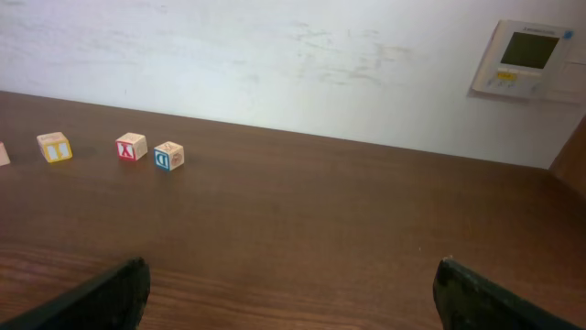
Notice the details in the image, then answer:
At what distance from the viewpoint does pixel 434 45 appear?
53.3 centimetres

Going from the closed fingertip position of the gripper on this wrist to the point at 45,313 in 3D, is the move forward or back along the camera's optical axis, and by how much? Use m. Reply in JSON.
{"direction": "back", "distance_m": 0.035}

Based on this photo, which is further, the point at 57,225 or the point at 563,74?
the point at 563,74

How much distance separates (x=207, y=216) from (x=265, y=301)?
0.443 feet

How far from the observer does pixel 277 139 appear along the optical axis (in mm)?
586

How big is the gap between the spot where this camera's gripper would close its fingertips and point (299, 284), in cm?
21.9

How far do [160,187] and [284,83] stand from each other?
310mm

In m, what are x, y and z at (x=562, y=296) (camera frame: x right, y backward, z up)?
(0.302, -0.328, -0.147)

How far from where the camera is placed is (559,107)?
1.876 feet

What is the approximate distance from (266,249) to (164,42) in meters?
0.45

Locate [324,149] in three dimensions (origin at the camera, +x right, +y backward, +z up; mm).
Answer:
(66, -576, 27)

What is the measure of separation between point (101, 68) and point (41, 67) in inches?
4.91

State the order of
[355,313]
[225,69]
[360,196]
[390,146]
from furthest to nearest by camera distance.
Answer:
[390,146]
[225,69]
[360,196]
[355,313]

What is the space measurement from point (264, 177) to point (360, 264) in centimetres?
19.8

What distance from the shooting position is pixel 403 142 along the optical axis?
24.83 inches

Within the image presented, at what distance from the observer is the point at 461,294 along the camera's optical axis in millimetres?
80

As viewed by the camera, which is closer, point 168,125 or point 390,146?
point 168,125

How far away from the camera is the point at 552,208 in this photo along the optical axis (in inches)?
19.50

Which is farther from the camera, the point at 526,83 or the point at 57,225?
the point at 526,83

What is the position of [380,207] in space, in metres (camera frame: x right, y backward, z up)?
(0.130, -0.430, -0.063)

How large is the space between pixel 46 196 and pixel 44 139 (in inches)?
4.04

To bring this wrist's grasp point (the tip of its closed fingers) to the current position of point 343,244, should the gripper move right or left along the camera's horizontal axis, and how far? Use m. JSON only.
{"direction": "right", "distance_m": 0.064}

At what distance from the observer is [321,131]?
2.066ft

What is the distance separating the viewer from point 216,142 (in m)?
0.54

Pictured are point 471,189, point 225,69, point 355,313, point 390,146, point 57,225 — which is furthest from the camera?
point 390,146

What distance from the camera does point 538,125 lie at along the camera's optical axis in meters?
0.59

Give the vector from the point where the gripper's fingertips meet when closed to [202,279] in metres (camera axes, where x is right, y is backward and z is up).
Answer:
(-0.084, -0.191, -0.076)
